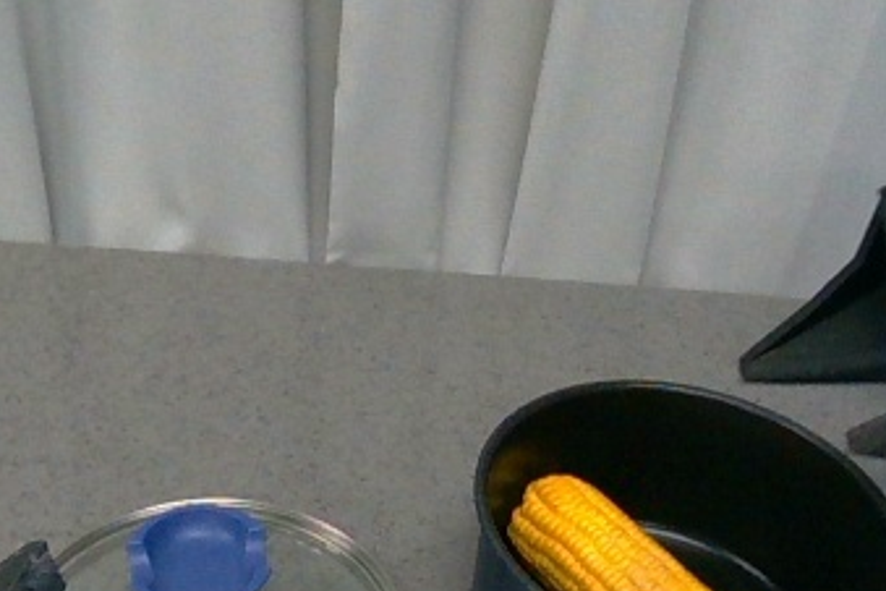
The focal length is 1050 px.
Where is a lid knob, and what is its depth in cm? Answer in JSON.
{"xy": [199, 568], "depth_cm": 41.7}
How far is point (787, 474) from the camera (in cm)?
45.4
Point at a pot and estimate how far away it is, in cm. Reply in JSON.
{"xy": [787, 529], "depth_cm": 46.5}
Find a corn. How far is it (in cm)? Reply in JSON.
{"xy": [584, 545], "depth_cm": 43.2}
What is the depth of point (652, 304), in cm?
72.3
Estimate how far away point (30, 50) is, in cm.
67.4
